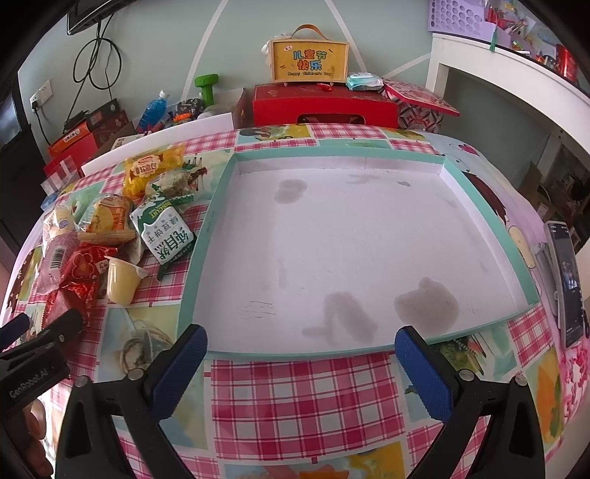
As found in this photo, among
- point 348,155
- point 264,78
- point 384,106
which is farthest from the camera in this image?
point 264,78

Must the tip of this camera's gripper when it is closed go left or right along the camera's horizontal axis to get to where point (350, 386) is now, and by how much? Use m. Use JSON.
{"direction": "right", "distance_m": 0.033}

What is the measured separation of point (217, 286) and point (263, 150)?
175 mm

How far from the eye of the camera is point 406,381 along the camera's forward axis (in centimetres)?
12.9

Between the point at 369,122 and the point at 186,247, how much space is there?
0.468 m

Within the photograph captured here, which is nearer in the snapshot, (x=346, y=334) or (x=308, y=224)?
(x=346, y=334)

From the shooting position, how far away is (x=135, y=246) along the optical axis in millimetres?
193

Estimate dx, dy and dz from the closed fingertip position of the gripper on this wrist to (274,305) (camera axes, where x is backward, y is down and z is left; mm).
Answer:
(-35, -3, 19)

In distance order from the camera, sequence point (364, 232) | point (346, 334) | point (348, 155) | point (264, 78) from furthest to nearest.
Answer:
point (264, 78) > point (348, 155) > point (364, 232) > point (346, 334)

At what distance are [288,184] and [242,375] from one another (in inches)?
8.00

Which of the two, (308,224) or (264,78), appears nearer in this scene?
(308,224)

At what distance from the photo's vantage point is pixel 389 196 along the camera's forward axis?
23.5 centimetres

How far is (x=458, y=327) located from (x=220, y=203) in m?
0.244

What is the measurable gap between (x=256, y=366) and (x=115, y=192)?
0.348 metres

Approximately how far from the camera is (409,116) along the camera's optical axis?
47.3cm

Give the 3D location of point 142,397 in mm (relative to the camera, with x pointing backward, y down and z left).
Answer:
(-51, 45, 51)

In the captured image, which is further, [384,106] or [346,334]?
[384,106]

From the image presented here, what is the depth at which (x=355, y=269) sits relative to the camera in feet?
0.589

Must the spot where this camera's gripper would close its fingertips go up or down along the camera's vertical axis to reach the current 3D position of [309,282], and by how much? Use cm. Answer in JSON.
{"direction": "up", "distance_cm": 2.0}

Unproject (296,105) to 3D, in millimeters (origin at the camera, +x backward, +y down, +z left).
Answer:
(-396, -325, 6)

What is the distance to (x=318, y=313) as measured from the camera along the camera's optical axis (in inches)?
6.25

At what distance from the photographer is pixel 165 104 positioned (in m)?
0.468

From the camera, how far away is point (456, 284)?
0.540ft

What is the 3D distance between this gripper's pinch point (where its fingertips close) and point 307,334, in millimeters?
26

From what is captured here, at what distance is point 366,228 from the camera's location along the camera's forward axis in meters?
0.206

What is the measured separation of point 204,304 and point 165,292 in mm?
49

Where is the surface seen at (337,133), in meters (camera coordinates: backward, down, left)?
(-0.328, -0.208, -0.063)
